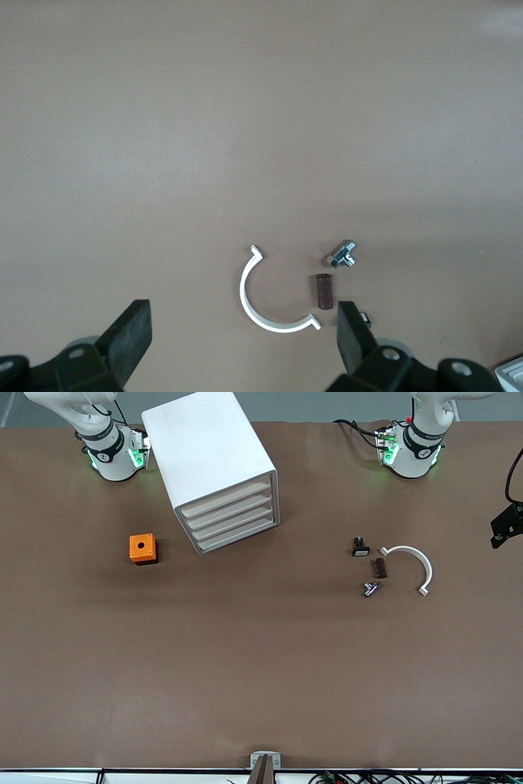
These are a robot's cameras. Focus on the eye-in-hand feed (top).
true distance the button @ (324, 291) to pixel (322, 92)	0.369 metres.
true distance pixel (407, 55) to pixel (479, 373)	0.608 metres.
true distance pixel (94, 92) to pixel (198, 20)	0.232 metres.
